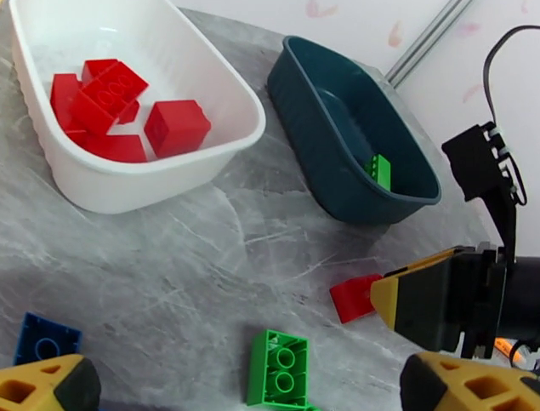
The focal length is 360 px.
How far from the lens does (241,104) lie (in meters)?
0.27

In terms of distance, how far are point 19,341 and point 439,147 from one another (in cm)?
78.9

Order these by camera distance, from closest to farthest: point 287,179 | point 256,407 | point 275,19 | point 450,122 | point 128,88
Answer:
point 256,407, point 128,88, point 287,179, point 275,19, point 450,122

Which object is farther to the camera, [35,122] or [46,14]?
[46,14]

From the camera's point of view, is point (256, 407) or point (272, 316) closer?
point (256, 407)

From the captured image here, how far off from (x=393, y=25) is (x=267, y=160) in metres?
0.52

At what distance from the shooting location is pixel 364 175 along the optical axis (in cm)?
28.7

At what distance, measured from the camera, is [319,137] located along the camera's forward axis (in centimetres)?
32.6

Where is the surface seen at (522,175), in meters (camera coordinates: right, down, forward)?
(0.508, -0.058, 0.569)

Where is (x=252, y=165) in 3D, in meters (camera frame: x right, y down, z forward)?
(-0.016, -0.036, 0.324)

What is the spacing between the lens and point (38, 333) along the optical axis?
0.14m

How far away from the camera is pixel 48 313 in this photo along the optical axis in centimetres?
16.3

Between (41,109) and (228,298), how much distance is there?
0.552 feet

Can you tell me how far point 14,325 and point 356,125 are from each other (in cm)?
45.3

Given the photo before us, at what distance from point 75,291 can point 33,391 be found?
0.429 feet

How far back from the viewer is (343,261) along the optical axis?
0.32m

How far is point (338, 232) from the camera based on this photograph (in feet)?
1.10

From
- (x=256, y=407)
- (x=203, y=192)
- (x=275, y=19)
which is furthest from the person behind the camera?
(x=275, y=19)

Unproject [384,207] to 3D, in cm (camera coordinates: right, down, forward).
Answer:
(10.5, 0.2, 31.6)

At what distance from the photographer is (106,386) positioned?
0.16 metres

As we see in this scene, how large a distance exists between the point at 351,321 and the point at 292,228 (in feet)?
0.31

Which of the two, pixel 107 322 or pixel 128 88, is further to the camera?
pixel 128 88

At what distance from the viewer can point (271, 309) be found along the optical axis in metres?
0.25
